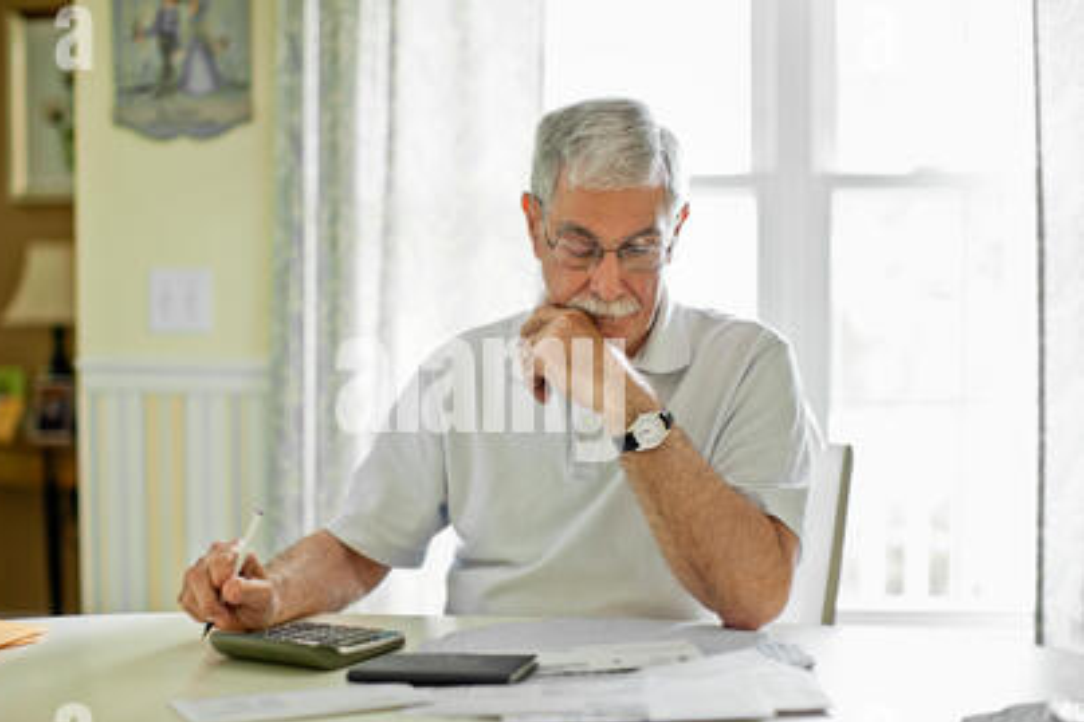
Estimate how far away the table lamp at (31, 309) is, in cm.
331.2
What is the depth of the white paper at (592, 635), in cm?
115.4
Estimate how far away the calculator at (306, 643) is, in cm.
107.5
